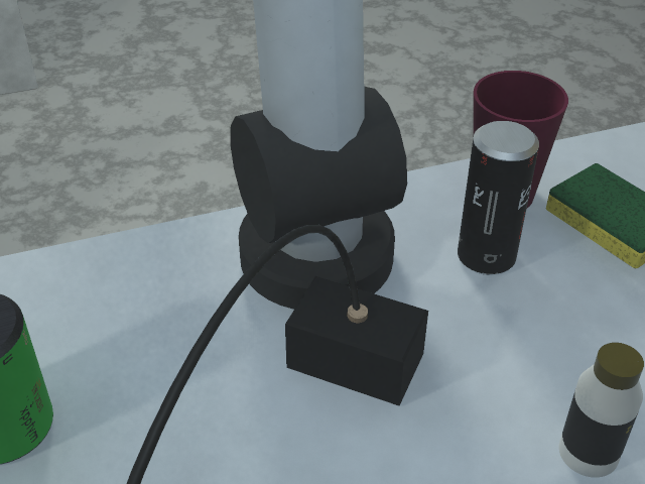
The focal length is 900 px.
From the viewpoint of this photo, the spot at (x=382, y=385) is 0.68m away.
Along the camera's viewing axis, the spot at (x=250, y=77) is 2.45m out.
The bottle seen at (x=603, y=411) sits 0.59m from the camera.
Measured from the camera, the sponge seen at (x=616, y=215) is 0.82m away.
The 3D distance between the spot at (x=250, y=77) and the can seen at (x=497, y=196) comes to 1.80m.
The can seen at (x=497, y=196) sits 0.73m from the camera.
